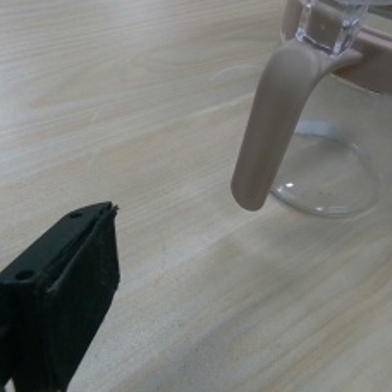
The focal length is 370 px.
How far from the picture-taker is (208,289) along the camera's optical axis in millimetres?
160

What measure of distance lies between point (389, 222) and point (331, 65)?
0.110 metres

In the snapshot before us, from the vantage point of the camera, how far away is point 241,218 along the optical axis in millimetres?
186

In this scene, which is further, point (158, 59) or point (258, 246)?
point (158, 59)

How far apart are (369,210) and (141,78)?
0.549 feet

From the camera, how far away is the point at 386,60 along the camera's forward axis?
0.120 meters

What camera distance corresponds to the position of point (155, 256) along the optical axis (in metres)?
0.169

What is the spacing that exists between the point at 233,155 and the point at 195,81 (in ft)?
0.243

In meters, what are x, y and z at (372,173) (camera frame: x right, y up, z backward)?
(0.082, 0.011, -0.167)

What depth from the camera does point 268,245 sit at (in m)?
0.177

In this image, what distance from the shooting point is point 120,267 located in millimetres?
165

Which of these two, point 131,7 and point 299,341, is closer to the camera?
point 299,341

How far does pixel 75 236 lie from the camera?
7.9cm

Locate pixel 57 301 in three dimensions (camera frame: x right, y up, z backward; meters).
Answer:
(-0.024, -0.019, -0.069)

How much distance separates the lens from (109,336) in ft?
0.477

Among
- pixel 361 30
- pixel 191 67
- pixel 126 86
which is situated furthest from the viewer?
pixel 191 67

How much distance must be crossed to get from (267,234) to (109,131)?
0.353 ft
